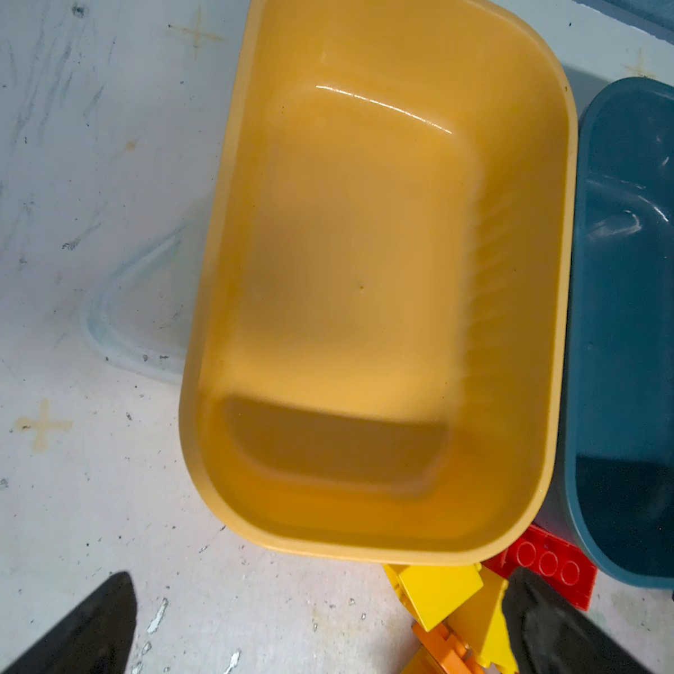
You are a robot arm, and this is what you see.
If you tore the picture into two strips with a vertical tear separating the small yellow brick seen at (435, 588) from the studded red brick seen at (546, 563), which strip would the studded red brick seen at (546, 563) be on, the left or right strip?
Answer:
right
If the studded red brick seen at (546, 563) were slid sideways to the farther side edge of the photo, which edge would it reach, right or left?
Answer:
left
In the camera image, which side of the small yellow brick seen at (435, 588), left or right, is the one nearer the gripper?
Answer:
left
